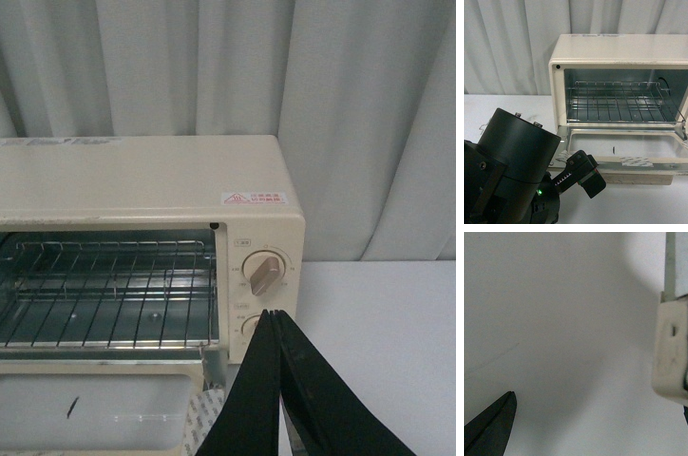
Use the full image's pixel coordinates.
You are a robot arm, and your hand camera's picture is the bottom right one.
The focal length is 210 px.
With respect to the gripper, is the handle at column 670, row 352 located on the left or on the right?
Right
To aim the TCP right at the handle at column 670, row 352, is that up or down in the image?
Up
